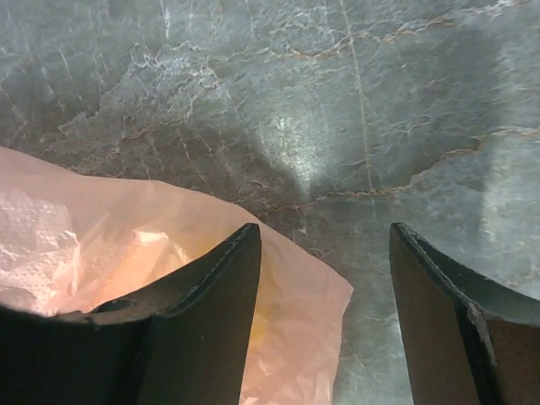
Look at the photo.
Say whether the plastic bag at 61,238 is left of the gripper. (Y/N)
Y
